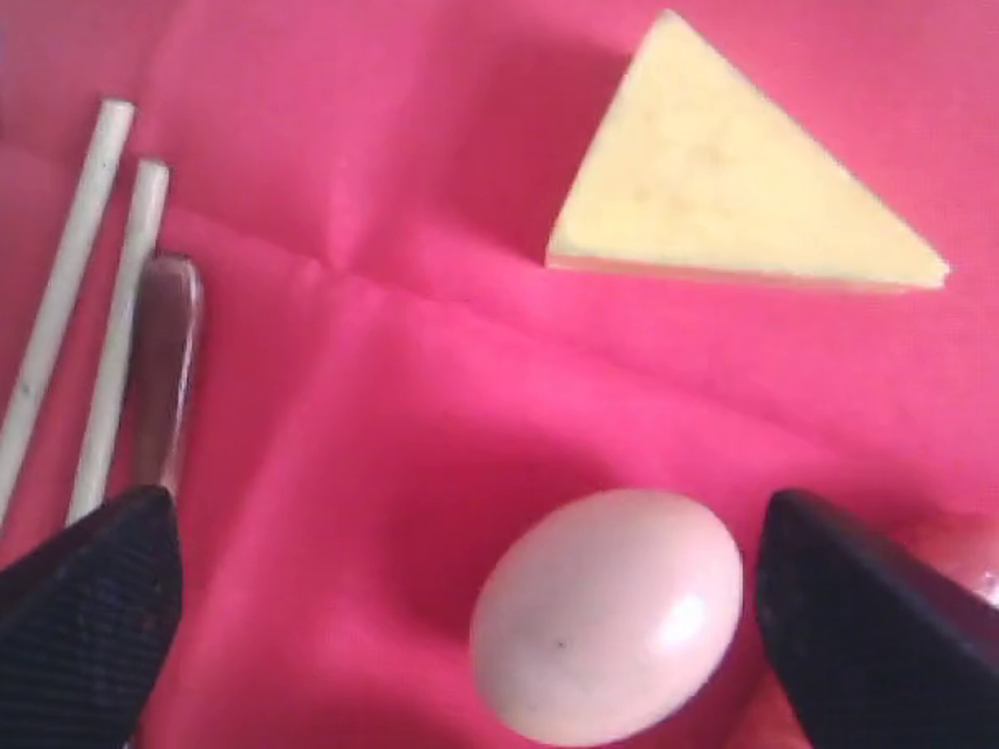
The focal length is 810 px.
- So how far away from us is the cheese at <735, 179> in this picture?
- roughly 14.4 cm
- Point to the egg.
- <607, 609>
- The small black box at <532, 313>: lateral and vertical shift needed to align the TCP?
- The camera can't see the small black box from here.
